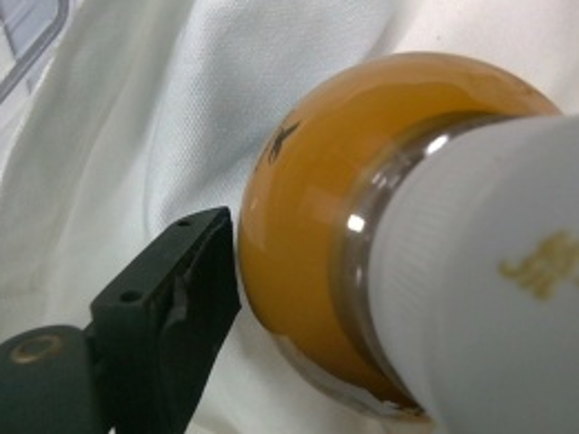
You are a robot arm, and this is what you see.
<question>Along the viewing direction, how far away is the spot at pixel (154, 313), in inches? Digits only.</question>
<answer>3</answer>
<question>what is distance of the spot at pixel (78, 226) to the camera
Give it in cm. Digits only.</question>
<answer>16</answer>
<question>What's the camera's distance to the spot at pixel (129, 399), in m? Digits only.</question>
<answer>0.07</answer>
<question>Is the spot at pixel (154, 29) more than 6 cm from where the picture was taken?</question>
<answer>yes</answer>
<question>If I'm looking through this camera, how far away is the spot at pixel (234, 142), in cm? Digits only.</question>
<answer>14</answer>
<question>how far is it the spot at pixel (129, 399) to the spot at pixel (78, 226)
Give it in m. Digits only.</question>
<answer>0.10</answer>
